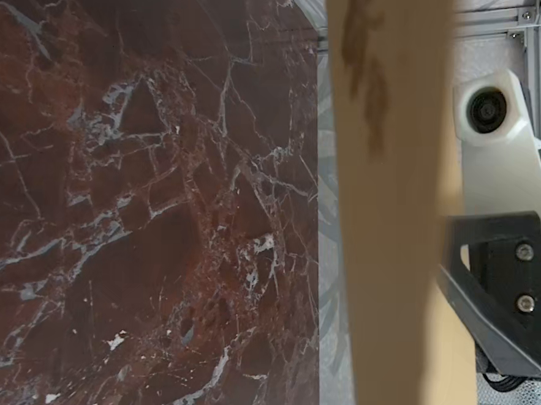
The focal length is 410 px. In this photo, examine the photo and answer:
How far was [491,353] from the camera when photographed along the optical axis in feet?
0.457

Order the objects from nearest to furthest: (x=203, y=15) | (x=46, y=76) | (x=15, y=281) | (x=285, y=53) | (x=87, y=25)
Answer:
1. (x=15, y=281)
2. (x=46, y=76)
3. (x=87, y=25)
4. (x=203, y=15)
5. (x=285, y=53)

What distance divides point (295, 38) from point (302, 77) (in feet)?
0.169

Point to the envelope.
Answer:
(394, 252)

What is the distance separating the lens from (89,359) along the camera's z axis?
304 millimetres

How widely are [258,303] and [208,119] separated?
0.201 m

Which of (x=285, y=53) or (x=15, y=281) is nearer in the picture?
(x=15, y=281)

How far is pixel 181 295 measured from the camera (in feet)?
1.264

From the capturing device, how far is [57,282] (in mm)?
290

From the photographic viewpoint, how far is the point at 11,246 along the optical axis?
26.9 cm

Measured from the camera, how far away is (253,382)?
0.482 metres

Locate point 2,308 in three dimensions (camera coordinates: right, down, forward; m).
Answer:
(-0.132, 0.053, 0.262)

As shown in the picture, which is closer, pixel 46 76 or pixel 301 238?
pixel 46 76

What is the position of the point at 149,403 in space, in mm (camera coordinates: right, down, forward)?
(-87, 145, 344)

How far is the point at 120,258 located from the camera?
0.332 m

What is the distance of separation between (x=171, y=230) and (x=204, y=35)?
0.589 feet

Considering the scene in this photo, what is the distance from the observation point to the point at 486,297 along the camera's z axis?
0.129m

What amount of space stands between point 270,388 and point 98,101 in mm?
351
